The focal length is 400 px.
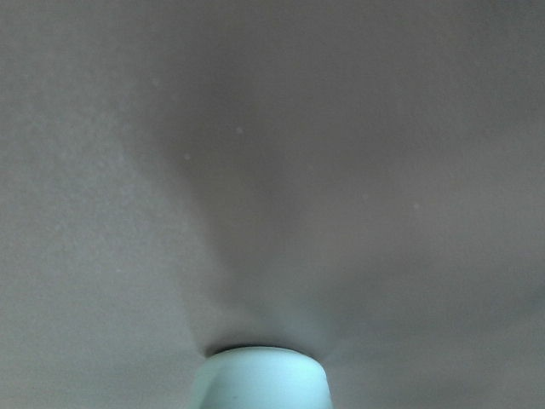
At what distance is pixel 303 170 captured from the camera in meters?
0.084

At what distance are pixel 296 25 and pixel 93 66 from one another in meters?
0.035

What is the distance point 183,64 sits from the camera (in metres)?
0.065

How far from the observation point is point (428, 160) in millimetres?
80

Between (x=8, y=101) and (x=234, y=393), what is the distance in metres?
0.117

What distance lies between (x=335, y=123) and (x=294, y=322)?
90 mm

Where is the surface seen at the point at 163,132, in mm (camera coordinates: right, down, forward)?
(-21, -14, 77)

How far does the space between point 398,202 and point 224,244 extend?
0.046 m

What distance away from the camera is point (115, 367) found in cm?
19.0

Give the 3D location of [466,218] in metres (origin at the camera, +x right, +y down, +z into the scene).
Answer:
(0.046, 0.003, 0.094)

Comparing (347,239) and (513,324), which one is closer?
(347,239)

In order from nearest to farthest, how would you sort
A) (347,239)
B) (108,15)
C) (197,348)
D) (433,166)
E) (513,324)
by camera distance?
1. (108,15)
2. (433,166)
3. (347,239)
4. (513,324)
5. (197,348)

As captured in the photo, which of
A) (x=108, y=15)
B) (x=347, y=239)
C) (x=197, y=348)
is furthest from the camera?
(x=197, y=348)

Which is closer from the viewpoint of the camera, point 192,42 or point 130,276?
point 192,42

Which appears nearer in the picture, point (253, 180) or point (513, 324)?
point (253, 180)

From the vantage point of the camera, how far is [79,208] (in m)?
0.096

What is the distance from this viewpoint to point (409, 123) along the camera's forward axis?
0.073 m

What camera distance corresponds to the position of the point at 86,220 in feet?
0.326

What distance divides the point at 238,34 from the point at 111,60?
0.071 ft

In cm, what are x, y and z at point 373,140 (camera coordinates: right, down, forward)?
(1.9, -1.3, 7.7)

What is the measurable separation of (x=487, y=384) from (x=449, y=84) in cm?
18.2

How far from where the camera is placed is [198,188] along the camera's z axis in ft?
0.292

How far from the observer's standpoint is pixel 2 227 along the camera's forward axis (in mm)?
103
